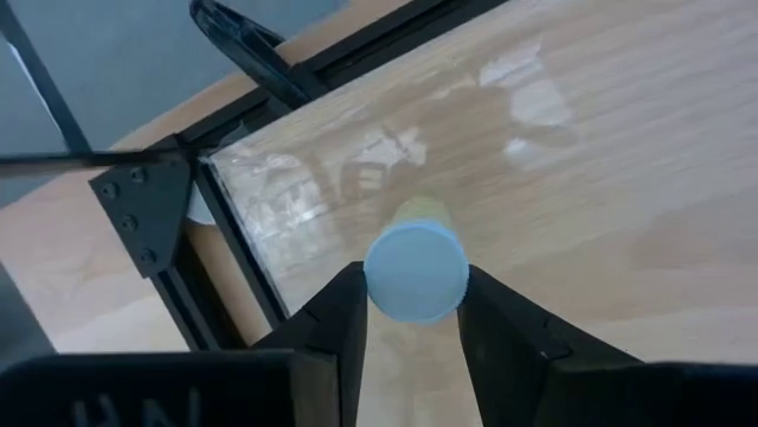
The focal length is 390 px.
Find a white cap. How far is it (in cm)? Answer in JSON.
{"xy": [417, 262], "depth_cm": 9.4}
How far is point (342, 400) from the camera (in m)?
0.067
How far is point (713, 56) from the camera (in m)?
0.126
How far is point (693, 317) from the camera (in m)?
0.148
